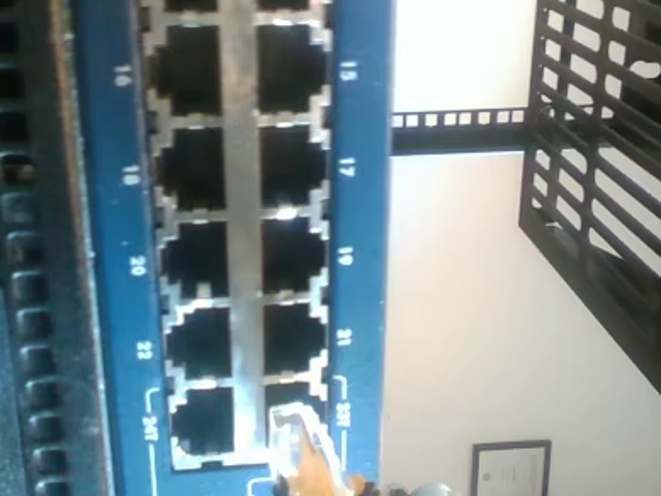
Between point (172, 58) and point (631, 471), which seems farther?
point (631, 471)

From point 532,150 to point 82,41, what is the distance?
0.487m

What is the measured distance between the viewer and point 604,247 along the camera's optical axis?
0.489 m

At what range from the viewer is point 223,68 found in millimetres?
145

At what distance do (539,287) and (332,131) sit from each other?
4082 mm

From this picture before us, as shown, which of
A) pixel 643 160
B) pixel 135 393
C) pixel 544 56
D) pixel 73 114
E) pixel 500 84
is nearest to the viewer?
pixel 73 114

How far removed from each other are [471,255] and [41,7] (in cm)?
394.8

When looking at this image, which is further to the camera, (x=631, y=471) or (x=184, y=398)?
(x=631, y=471)

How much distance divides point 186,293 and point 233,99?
31 mm

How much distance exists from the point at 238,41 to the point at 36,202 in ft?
0.115

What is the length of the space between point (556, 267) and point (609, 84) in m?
0.118

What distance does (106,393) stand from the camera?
0.526 ft

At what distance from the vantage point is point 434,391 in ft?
14.166

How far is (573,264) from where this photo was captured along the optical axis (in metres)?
0.534

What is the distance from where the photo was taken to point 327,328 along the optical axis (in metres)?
0.163

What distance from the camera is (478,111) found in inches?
37.29

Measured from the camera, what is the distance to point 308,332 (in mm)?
163

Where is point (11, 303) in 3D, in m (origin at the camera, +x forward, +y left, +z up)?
(0.142, 0.044, -0.008)

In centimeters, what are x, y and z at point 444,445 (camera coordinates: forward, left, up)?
(446.1, -49.5, -86.1)

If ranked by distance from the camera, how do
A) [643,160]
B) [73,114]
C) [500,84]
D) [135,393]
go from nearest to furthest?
[73,114]
[135,393]
[643,160]
[500,84]

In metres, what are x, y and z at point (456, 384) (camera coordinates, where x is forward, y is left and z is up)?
(4.309, -0.527, -0.573)

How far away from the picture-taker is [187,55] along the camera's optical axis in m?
0.145

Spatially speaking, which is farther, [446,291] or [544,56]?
[446,291]
